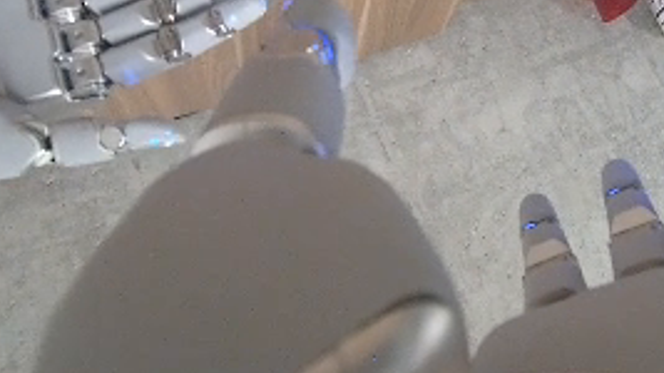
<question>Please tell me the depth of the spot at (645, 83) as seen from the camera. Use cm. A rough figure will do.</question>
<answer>Around 94 cm.</answer>
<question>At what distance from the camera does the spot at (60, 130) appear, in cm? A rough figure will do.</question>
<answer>It's about 33 cm away.</answer>
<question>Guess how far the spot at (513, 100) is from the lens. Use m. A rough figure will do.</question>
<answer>Somewhere near 0.91 m.</answer>
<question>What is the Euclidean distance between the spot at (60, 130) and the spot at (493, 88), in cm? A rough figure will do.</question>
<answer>Approximately 72 cm.</answer>
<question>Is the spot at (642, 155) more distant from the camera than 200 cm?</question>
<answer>no</answer>
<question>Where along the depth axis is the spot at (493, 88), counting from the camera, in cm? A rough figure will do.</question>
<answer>Depth: 91 cm.</answer>
